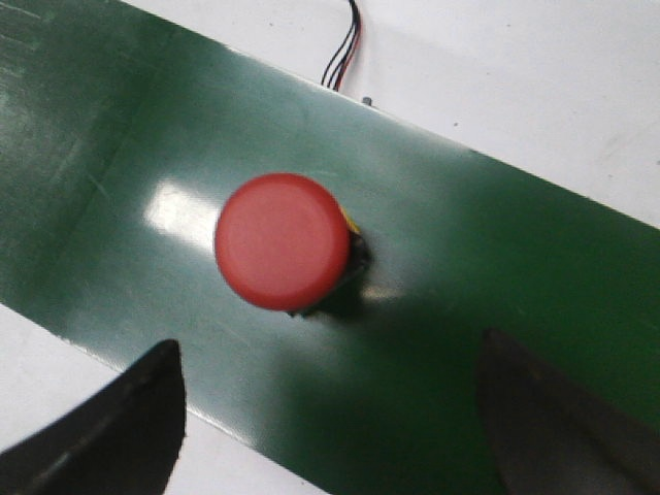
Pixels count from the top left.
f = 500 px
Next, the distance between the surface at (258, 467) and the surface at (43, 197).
16.7 centimetres
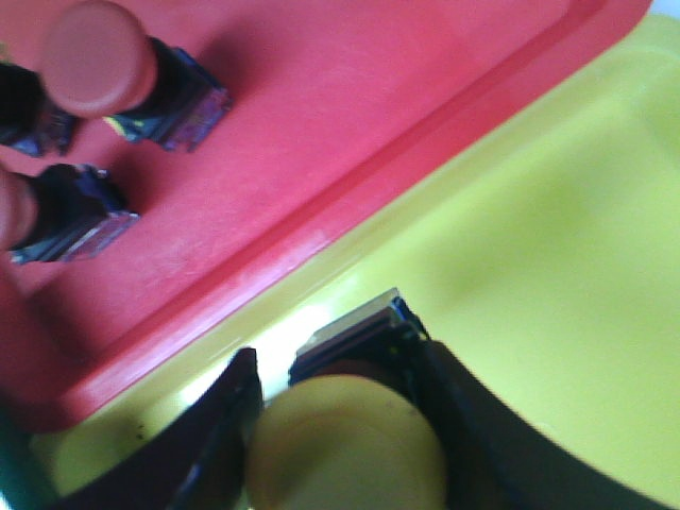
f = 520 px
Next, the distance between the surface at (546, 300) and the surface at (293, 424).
16.0 centimetres
